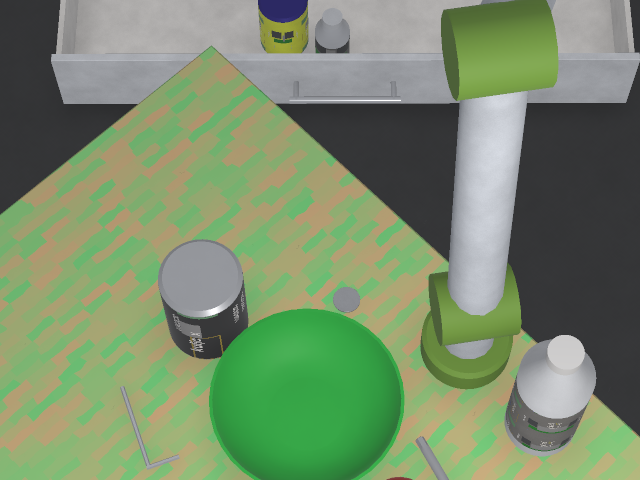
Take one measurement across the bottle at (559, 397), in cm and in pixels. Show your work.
Real size ≈ 6.3 cm
Edges: (514, 382), (586, 406)
Apparent size = √((586 − 514)² + (406 − 382)²) = 76 px
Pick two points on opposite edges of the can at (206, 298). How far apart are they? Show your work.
Real size ≈ 7.3 cm
Edges: (164, 309), (244, 289)
Apparent size = √((244 − 164)² + (309 − 289)²) = 82 px
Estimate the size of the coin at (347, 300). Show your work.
Real size ≈ 2.4 cm
Edges: (333, 300), (359, 300)
Apparent size = 359 − 333 = 26 px
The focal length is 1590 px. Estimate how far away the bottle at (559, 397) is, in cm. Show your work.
Depth = focal length × real size ÷ apparent size = 1590 × 6.3 ÷ 76 = 131.8 cm
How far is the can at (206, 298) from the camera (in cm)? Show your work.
Depth = focal length × real size ÷ apparent size = 1590 × 7.3 ÷ 82 = 141.5 cm
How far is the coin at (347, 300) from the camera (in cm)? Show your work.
Depth = focal length × real size ÷ apparent size = 1590 × 2.4 ÷ 26 = 146.8 cm
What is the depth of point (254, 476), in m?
1.366
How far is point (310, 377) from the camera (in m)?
1.446
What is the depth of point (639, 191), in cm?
234.5
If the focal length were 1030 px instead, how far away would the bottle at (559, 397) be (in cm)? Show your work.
Depth = focal length × real size ÷ apparent size = 1030 × 6.3 ÷ 76 = 85.4 cm
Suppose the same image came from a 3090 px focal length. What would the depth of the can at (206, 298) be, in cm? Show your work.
Depth = focal length × real size ÷ apparent size = 3090 × 7.3 ÷ 82 = 275.1 cm
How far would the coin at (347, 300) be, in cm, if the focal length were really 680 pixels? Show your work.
Depth = focal length × real size ÷ apparent size = 680 × 2.4 ÷ 26 = 62.8 cm
